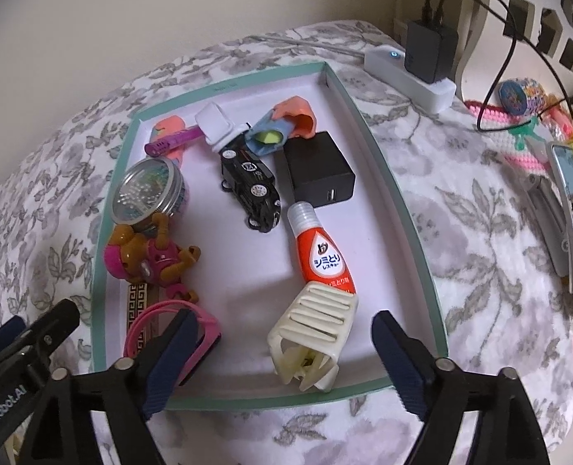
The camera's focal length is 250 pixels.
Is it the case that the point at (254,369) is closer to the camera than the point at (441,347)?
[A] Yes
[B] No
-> [B] No
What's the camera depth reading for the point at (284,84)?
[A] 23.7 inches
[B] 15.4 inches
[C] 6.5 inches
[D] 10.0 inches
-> [D] 10.0 inches
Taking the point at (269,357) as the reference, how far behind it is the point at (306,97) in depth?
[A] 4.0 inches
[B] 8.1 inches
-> [A] 4.0 inches
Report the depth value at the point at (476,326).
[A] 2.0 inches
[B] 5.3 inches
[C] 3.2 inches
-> [B] 5.3 inches
